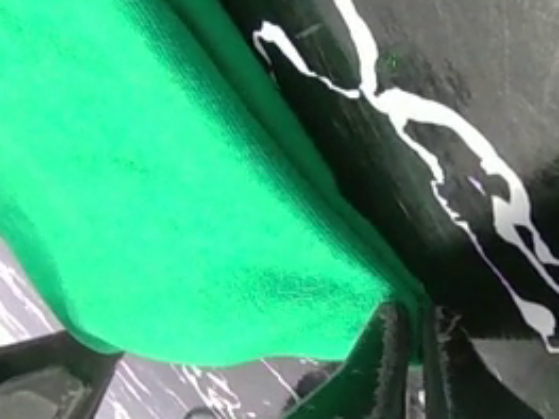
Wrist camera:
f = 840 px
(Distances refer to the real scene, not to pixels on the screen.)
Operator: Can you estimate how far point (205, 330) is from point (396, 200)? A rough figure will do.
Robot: About 105 millimeters
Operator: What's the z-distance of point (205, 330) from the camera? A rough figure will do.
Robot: About 227 millimeters
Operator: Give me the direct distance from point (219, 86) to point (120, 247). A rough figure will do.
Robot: About 101 millimeters
